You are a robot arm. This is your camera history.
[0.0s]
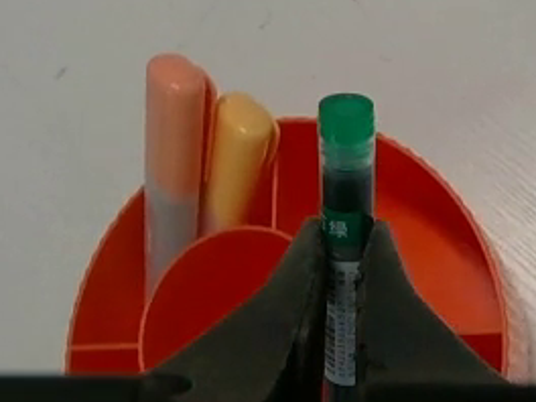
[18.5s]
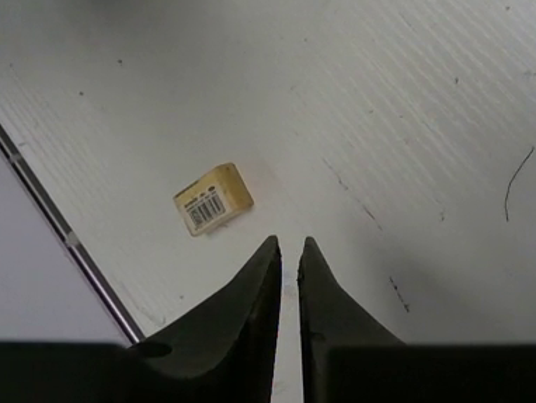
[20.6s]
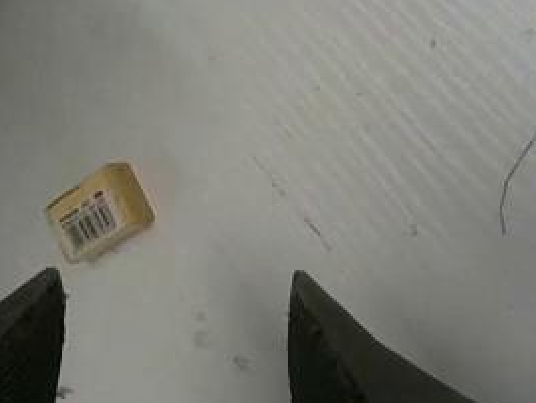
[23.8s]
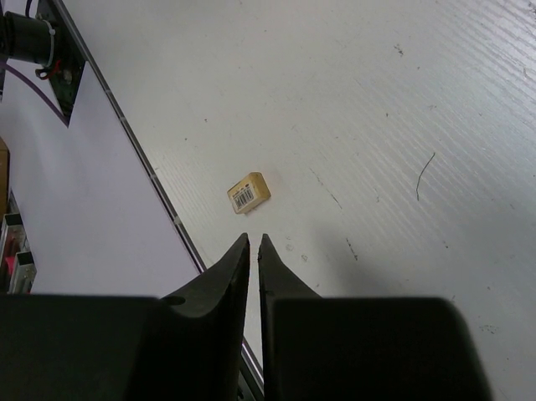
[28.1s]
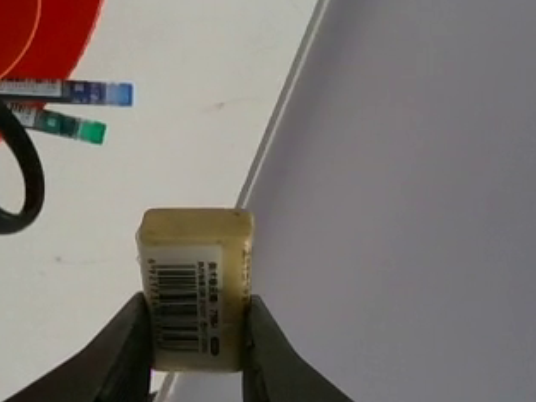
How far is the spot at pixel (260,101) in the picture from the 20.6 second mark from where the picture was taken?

24.3 cm

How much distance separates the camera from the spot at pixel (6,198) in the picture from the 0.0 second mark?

43.9 cm

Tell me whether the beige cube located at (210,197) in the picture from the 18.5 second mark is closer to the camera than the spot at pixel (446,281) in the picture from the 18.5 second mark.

No

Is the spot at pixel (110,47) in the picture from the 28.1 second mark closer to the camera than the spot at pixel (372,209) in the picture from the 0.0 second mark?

No

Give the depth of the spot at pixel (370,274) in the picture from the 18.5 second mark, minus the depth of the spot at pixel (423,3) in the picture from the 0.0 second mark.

-13.9 cm

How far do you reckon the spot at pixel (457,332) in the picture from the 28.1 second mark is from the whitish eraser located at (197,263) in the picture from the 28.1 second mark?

43.2 cm

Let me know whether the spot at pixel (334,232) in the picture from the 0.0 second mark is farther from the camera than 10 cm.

Yes

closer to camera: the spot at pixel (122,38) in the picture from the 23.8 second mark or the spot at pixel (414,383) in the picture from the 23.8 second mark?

The spot at pixel (414,383) in the picture from the 23.8 second mark

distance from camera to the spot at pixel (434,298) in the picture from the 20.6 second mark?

22.7 cm

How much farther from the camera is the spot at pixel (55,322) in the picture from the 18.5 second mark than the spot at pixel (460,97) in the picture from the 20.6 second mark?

13.8 cm

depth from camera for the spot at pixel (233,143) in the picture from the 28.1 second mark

55.6 cm

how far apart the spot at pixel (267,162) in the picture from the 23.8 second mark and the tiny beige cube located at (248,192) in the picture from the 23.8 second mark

2.8 cm

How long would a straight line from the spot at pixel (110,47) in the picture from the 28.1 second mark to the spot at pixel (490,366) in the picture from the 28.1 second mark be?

35.5 cm

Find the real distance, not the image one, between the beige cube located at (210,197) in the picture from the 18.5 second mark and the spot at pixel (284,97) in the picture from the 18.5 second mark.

5.7 cm

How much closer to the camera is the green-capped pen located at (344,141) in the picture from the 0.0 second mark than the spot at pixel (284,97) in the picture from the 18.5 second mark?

10.4 cm

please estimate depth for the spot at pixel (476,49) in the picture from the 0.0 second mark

35.2 cm

